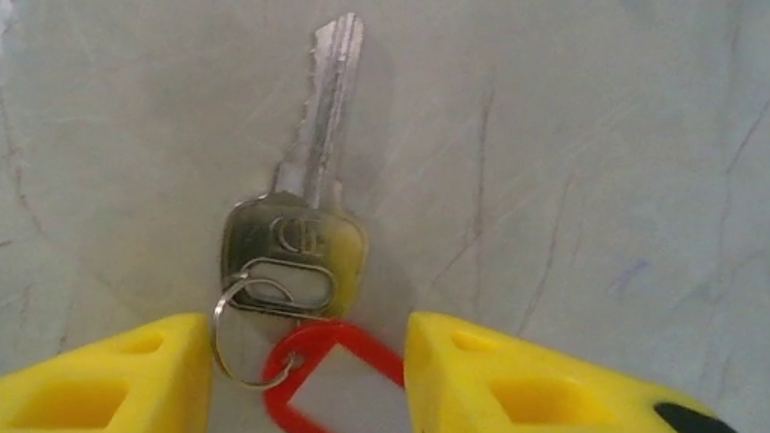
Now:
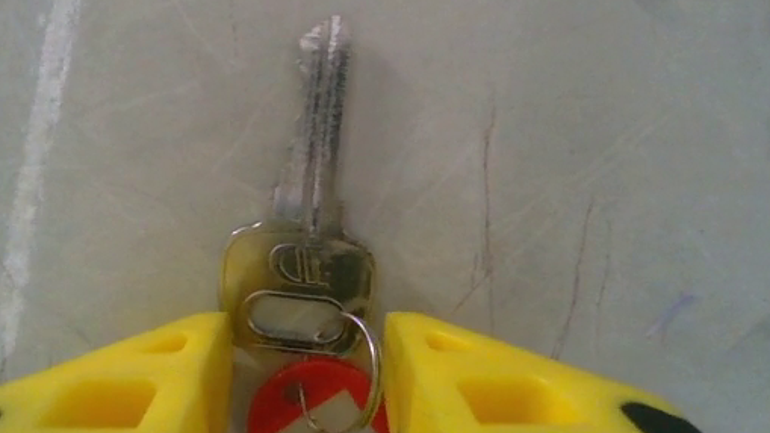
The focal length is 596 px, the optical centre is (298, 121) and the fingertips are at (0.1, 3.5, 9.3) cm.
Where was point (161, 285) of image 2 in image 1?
[179, 238]
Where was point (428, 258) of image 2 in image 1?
[426, 220]
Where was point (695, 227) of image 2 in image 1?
[652, 202]
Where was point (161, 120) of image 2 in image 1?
[190, 80]
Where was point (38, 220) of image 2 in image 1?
[67, 168]
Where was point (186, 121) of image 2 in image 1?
[214, 84]
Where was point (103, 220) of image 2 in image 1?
[130, 172]
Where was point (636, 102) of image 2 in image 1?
[613, 90]
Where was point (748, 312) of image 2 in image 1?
[690, 276]
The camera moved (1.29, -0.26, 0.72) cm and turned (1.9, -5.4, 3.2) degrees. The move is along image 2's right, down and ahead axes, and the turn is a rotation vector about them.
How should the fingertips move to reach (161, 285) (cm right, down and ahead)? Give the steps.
Same point in image 1: (179, 238)
Lens distortion: small
Without the rotation = (179, 238) rotated by (-1.9, 5.4, -3.2) degrees = (243, 262)
Disparity in x = 243 - 161 = 82 px
Pixels from centre = 243 - 298 = -55 px
Depth = (focal length * move right - pixels from centre * move ahead) / disparity = (596 * 1.29 - (-55) * 0.72) / 82 = (768.84 - (-39.6)) / 82 = 808.44 / 82 = 9.9 cm
Right of the camera = (x - centre x) * depth / focal length = (161 - 298) * 9.9 / 596 = -2.3 cm
Down from the camera = (y - centre y) * depth / focal length = (285 - 121) * 9.9 / 596 = 2.7 cm
From the fingertips = (right, down, depth) - fingertips = (-2.3, 2.7, 9.9) - (0.1, 3.5, 9.3) = (-2.4, -0.8, 0.6) cm
Between the fingers? maybe
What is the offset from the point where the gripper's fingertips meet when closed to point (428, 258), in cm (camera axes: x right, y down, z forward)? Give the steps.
Same point in image 1: (426, 220)
Lens distortion: small
Without the rotation = (426, 220) rotated by (-1.9, 5.4, -3.2) degrees = (493, 234)
Disparity in x = 493 - 428 = 65 px
Pixels from centre = 493 - 298 = 195 px
Depth = (focal length * move right - pixels from centre * move ahead) / disparity = (596 * 1.29 - 195 * 0.72) / 65 = (768.84 - 140.4) / 65 = 628.44 / 65 = 9.7 cm
Right of the camera = (x - centre x) * depth / focal length = (428 - 298) * 9.7 / 596 = 2.1 cm
Down from the camera = (y - centre y) * depth / focal length = (258 - 121) * 9.7 / 596 = 2.2 cm
From the fingertips = (right, down, depth) - fingertips = (2.1, 2.2, 9.7) - (0.1, 3.5, 9.3) = (2.0, -1.3, 0.4) cm
Between the fingers? maybe
